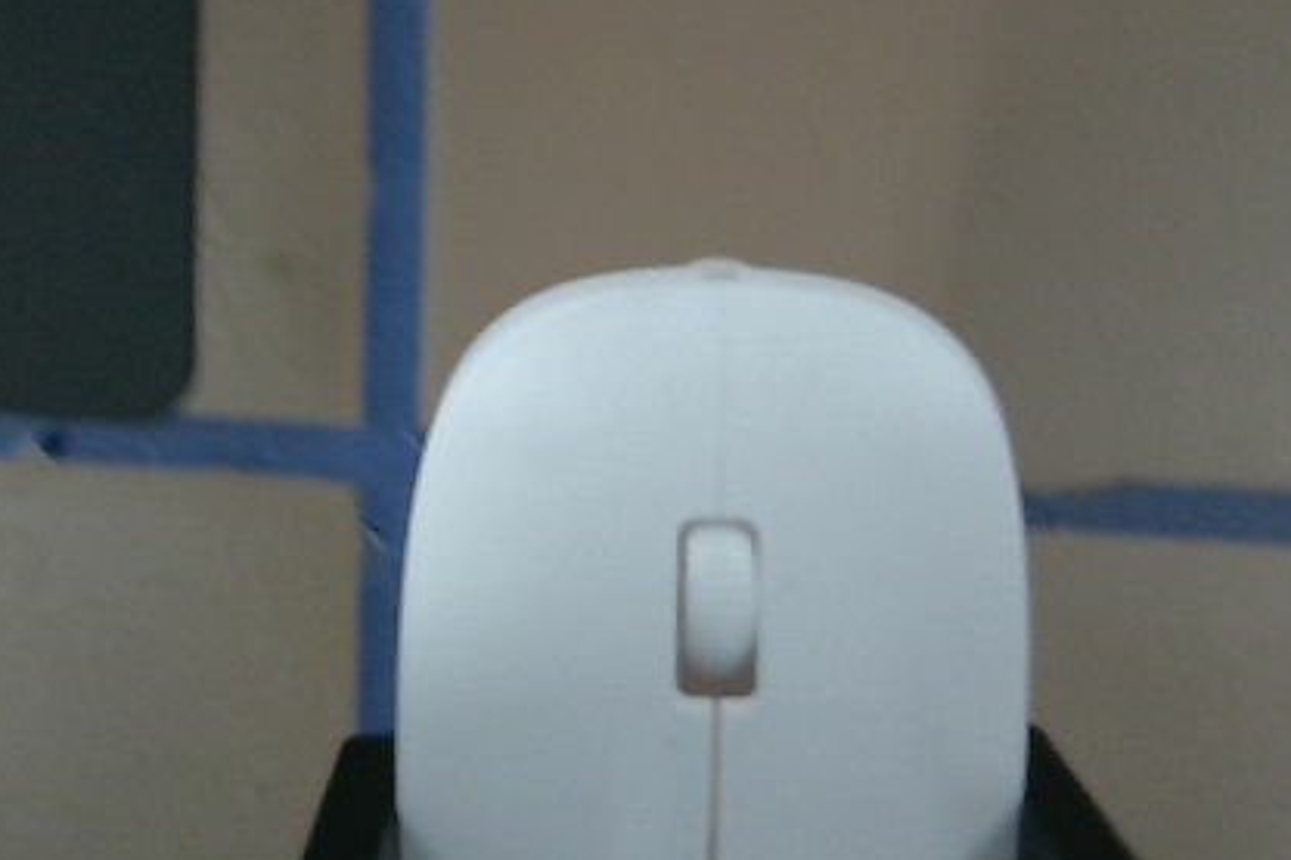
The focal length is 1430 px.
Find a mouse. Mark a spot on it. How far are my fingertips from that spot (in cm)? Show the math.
Where the fingertips would meet: pixel (693, 812), depth ≈ 16.0 cm
Mouse: pixel (712, 625), depth ≈ 13.6 cm
Ahead = object depth - fingertip depth = 13.6 - 16.0 = -2.4 cm
Right of the fingertips ≈ 0.0 cm
Down from the fingertips ≈ -2.7 cm
Distance = sqrt(ahead^2 + right^2 + down^2) = sqrt((-2.4)^2 + 0.0^2 + (-2.7)^2) = 3.6 cm
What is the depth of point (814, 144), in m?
0.23
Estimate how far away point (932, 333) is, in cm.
14.1
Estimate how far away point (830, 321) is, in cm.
13.7
